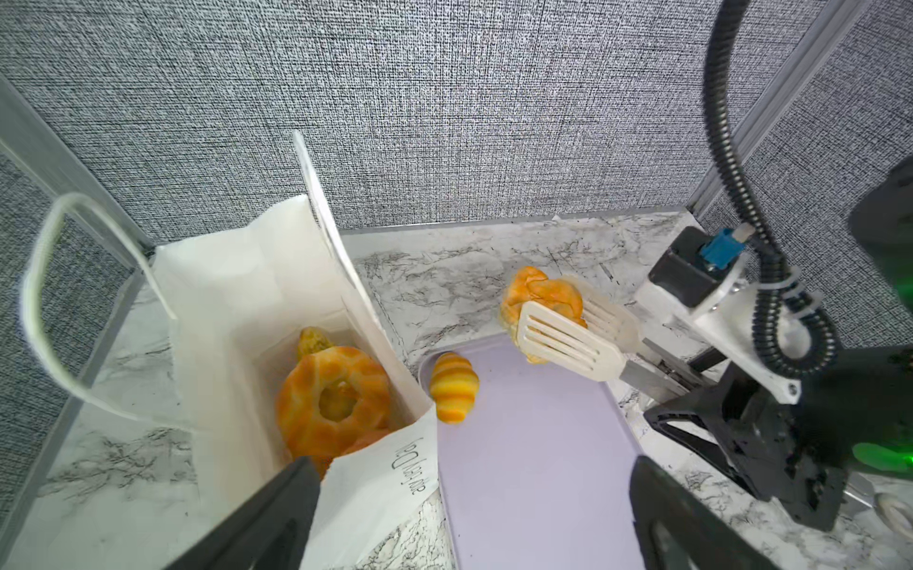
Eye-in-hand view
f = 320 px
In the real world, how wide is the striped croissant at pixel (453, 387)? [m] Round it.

0.06 m.

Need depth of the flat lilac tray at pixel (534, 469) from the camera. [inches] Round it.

16 in.

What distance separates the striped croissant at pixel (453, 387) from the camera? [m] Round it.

0.42 m.

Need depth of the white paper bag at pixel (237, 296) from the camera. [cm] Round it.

28 cm.

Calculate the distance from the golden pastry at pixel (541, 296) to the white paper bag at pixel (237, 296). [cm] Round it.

27 cm.

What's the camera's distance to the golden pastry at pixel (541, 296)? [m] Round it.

0.29 m.

